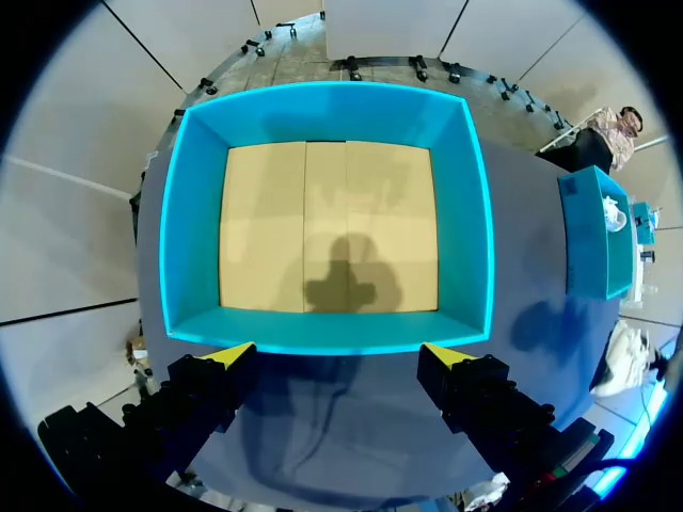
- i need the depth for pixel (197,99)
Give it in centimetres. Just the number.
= 113.1
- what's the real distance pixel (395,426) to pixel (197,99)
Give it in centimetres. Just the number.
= 210.7
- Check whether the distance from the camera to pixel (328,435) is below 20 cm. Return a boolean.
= false
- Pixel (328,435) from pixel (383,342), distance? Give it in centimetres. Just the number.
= 29.5
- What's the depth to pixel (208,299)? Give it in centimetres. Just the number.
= 30.3
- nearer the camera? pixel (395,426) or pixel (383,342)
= pixel (383,342)
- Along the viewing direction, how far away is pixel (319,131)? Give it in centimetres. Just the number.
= 31.1
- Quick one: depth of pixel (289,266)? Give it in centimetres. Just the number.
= 33.8
